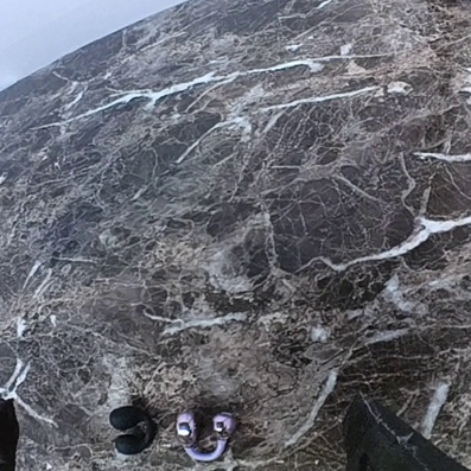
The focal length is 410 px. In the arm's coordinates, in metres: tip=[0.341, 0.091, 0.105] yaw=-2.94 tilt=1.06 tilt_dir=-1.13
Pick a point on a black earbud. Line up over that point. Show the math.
Black earbud: pixel (134, 420)
Going straight down, the gripper lands at: (264, 435)
Offset right in the image ≈ -0.064 m
Offset up in the image ≈ 0.009 m
Image right, in the arm's axes = (cos(yaw), sin(yaw)) = (cos(-2.94), sin(-2.94)) = (-0.980, -0.200)
Image up, in the arm's axes = (-sin(yaw), cos(yaw)) = (0.200, -0.980)
Move = offset right × image right + offset up × image up = -0.064 × (-0.980, -0.200) + 0.009 × (0.200, -0.980) = (0.065, 0.004) m
New position = tip + move = (0.341, 0.091) + (0.065, 0.004) = (0.406, 0.095) m
Distance to move = √(0.065² + 0.004²) = 0.065 m
Lined up before the move (within 0.02 m)? 0.065 ≥ 0.02, so no
